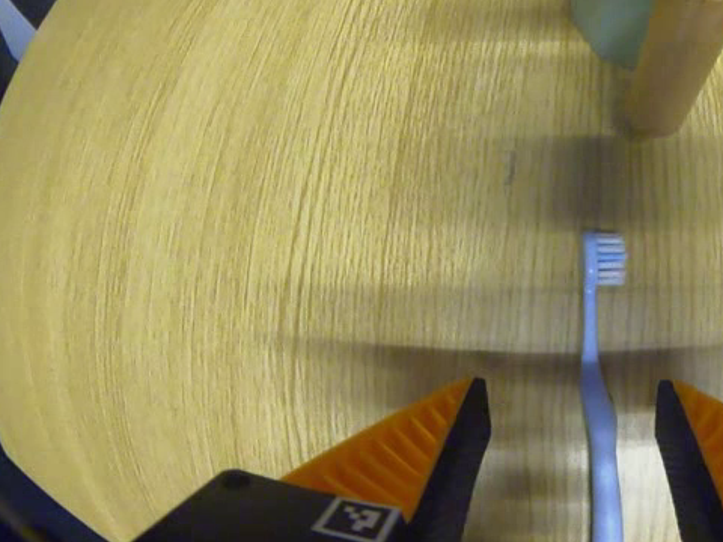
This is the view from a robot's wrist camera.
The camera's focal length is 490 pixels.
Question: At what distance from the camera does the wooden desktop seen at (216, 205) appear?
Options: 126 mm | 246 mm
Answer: 246 mm

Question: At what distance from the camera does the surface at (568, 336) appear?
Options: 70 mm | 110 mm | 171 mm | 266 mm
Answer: 171 mm

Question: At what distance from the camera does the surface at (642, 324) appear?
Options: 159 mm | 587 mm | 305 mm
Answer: 159 mm

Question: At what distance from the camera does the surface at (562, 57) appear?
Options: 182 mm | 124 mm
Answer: 182 mm

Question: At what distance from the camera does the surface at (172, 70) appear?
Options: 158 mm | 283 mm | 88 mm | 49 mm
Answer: 283 mm

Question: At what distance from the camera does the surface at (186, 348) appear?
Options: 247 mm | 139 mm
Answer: 247 mm

